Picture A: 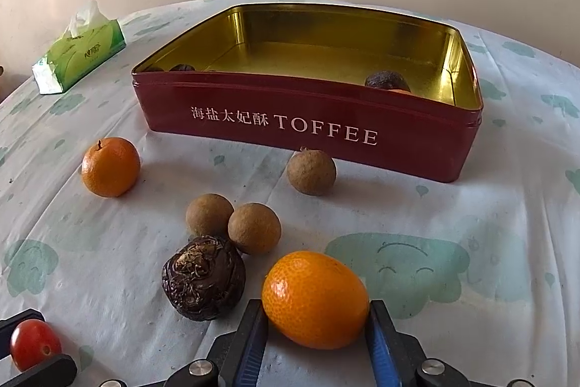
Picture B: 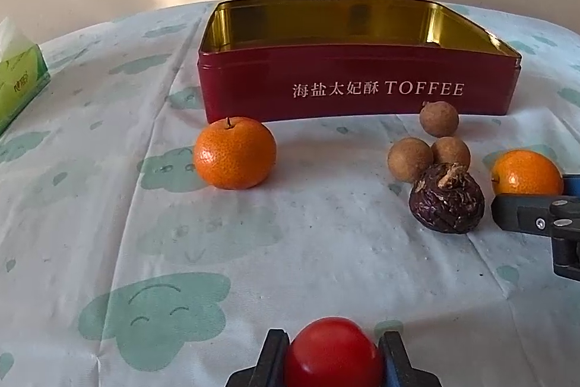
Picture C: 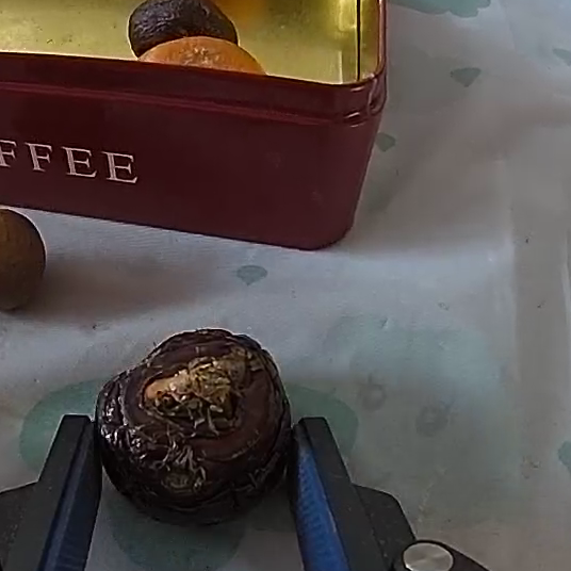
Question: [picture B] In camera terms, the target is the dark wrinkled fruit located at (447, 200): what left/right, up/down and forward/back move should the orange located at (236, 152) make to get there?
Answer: 97 mm right / 23 mm down / 5 mm back

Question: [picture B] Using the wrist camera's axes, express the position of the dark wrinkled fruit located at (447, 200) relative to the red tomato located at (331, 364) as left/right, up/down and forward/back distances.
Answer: 52 mm right / 54 mm up / 58 mm forward

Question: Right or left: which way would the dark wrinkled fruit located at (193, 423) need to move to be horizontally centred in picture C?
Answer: Right

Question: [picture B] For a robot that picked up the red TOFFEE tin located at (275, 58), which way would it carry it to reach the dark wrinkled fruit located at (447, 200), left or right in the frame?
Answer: Right

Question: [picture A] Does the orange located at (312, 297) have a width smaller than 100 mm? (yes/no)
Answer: Yes

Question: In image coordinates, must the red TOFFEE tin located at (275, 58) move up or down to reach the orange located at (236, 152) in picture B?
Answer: Down

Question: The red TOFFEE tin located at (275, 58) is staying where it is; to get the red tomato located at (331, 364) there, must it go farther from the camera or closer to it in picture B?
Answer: Farther

